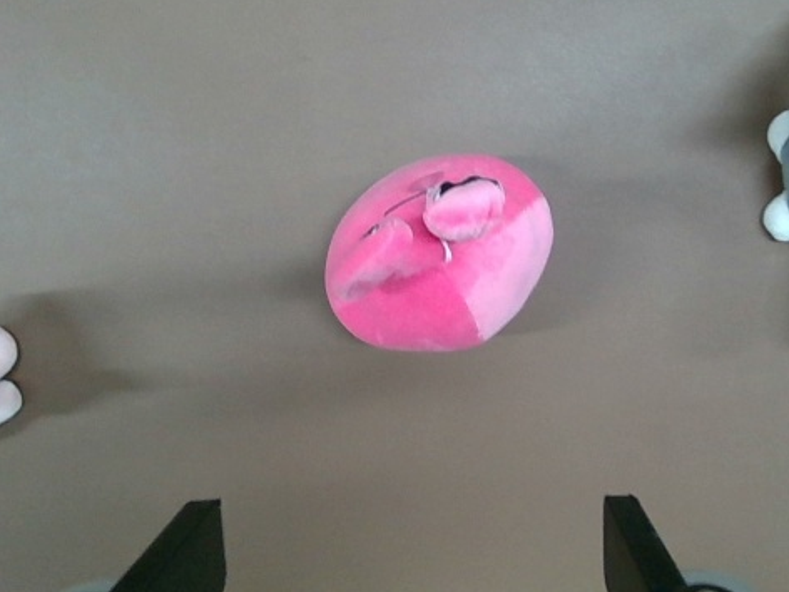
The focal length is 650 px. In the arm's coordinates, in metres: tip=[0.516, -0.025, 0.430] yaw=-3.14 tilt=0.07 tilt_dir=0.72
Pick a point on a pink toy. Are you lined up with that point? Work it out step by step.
Pink toy: pixel (440, 253)
Where the gripper would land: (459, 291)
Gap right in the image: about -0.012 m
Gap up in the image: about 0.029 m
Image right, in the arm's axes = (cos(yaw), sin(yaw)) = (cos(-3.14), sin(-3.14)) = (-1.000, -0.002)
Image up, in the arm's axes = (-sin(yaw), cos(yaw)) = (0.002, -1.000)
Move = gap right * image right + gap up * image up = -0.012 * (-1.000, -0.002) + 0.029 * (0.002, -1.000) = (0.012, -0.029) m
New position = tip + move = (0.516, -0.025) + (0.012, -0.029) = (0.528, -0.054) m
Length of the move = sqrt(0.012^2 + (-0.029)^2) = 0.031 m
Lined up (within 0.02 m)? 0.031 >= 0.02, so no
